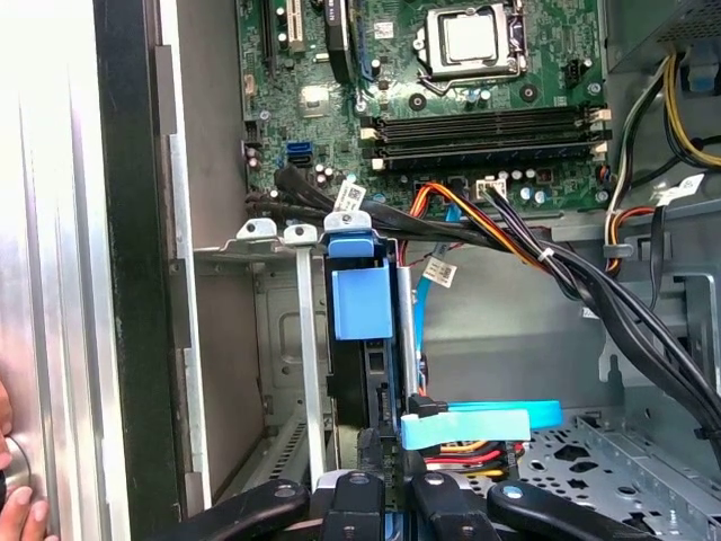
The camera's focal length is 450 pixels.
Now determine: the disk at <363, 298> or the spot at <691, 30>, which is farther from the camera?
The spot at <691, 30>
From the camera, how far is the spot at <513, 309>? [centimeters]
Approx. 32.0 cm
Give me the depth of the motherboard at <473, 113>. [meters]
Approx. 0.297 m
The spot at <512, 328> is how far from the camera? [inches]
Approx. 12.6 in
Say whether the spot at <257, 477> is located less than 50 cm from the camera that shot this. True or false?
True
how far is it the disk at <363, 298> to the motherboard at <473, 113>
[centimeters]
Approx. 19.4 cm
